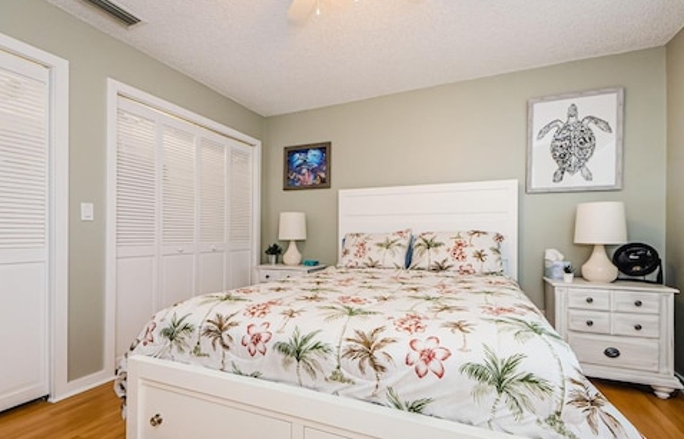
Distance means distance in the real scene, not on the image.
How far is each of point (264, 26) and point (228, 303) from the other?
1.84m

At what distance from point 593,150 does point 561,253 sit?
83 cm

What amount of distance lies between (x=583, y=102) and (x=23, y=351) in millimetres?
4102

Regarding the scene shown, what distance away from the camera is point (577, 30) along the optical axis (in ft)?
7.71

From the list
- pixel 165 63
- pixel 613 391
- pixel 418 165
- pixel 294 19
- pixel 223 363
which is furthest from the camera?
pixel 418 165

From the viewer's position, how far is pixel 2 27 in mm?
1884

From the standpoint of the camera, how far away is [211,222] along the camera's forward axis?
131 inches

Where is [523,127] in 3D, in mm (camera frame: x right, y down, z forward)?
(1509, -766, 2934)

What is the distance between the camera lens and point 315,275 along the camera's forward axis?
242 cm

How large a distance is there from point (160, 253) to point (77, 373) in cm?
94

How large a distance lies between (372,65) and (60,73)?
212 cm

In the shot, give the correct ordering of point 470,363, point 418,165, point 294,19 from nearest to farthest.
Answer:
point 470,363 < point 294,19 < point 418,165

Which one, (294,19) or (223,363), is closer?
(223,363)

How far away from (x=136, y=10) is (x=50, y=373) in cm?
225

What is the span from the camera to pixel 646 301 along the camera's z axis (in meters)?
2.20

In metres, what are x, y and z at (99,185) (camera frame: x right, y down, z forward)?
(-1.62, -0.23, 2.35)

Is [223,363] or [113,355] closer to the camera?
[223,363]

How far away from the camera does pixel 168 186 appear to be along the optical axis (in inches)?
114

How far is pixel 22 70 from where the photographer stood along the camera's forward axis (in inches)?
78.1

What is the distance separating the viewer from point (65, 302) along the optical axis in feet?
7.04

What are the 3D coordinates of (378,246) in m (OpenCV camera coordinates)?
(0.30, 0.23, 2.94)

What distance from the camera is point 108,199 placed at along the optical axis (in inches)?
94.3

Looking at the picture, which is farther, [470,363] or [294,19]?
[294,19]
